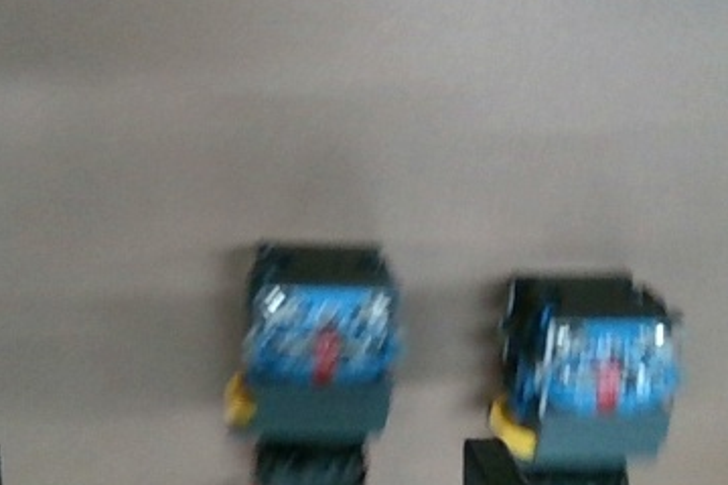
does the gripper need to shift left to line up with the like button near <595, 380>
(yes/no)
No
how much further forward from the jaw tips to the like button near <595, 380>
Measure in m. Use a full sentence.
The along-axis distance from the fingertips to the like button near <595, 380> works out to 0.020 meters.
